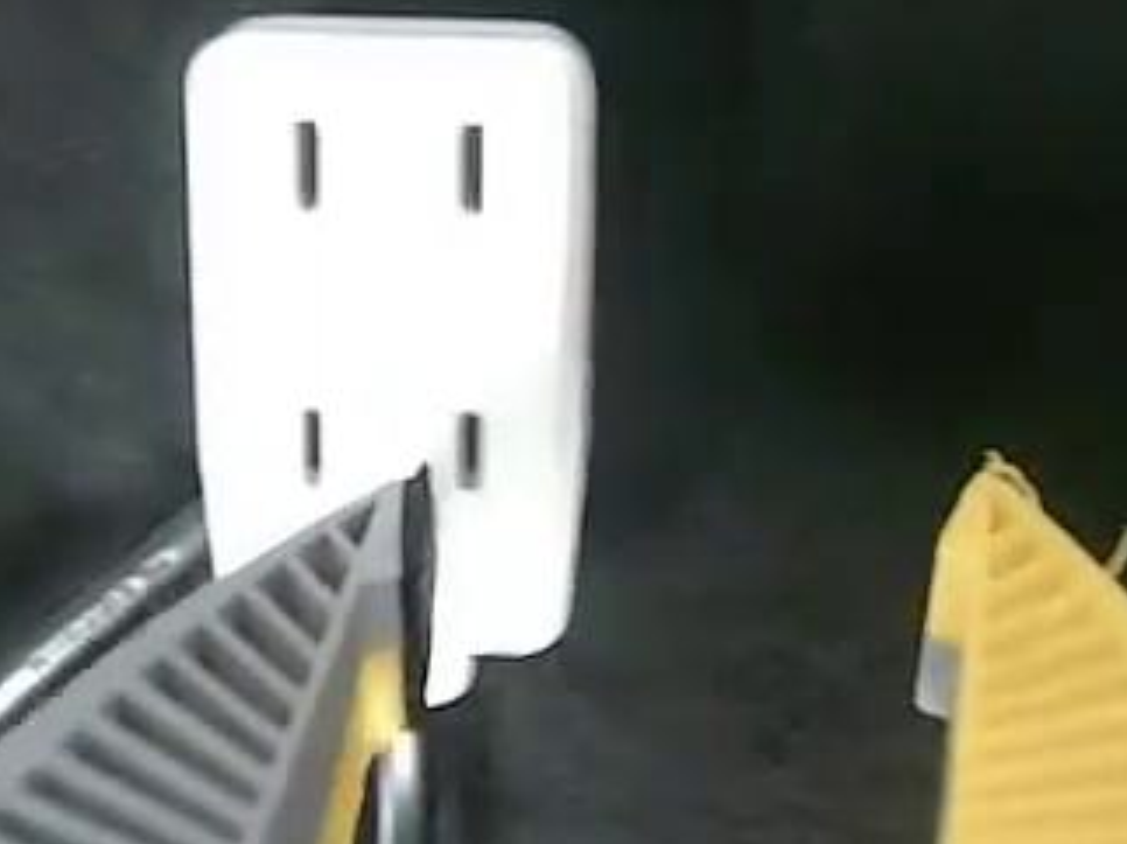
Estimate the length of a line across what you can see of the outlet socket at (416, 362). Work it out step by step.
Real size ≈ 3.3 cm
Edge pixels: (194, 362), (589, 362)
Apparent size = 589 - 194 = 395 px
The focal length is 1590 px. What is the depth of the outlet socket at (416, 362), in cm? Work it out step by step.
Distance = focal length × real size / apparent size = 1590 × 3.3 / 395 = 13.3 cm
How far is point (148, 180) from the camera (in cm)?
14.7
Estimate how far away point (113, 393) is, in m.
0.152
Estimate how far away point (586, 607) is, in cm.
14.7
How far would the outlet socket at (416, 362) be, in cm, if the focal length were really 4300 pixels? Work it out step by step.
Distance = focal length × real size / apparent size = 4300 × 3.3 / 395 = 35.9 cm
